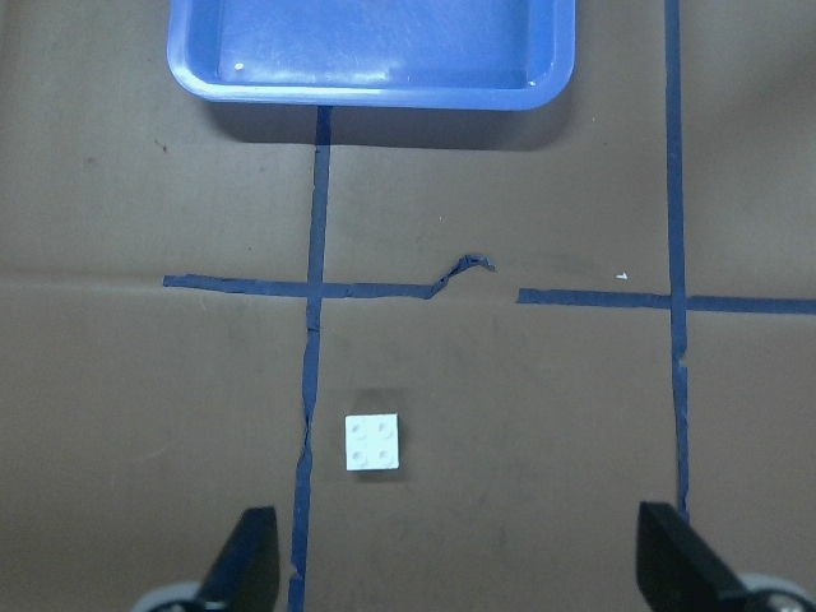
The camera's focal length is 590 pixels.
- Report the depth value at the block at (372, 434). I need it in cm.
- ~35.9 cm
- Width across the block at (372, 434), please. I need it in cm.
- ~3.2 cm
